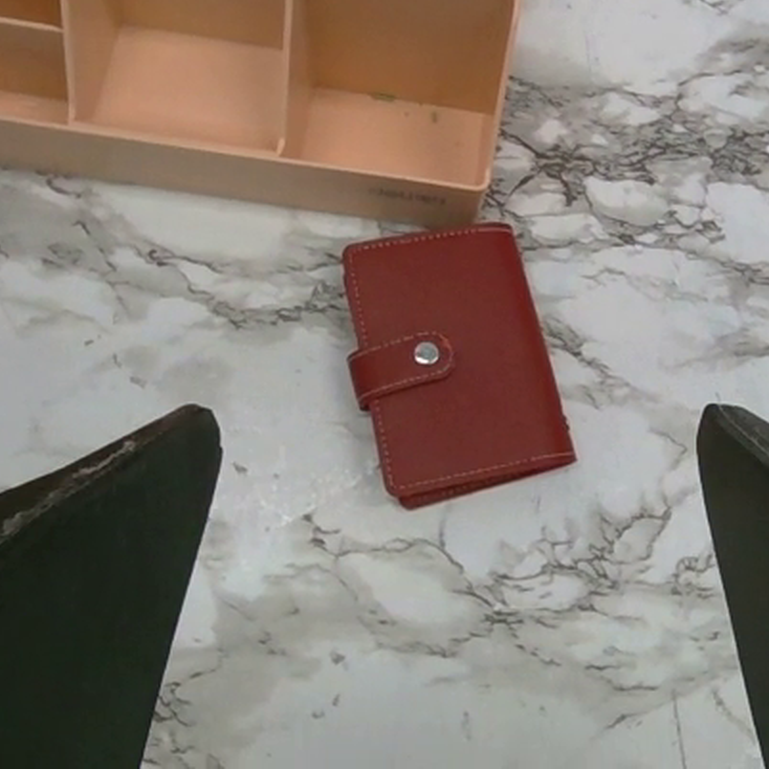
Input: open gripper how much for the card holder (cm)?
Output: 7.8
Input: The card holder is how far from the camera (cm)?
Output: 32.7
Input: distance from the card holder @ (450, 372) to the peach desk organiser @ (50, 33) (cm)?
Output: 19.5
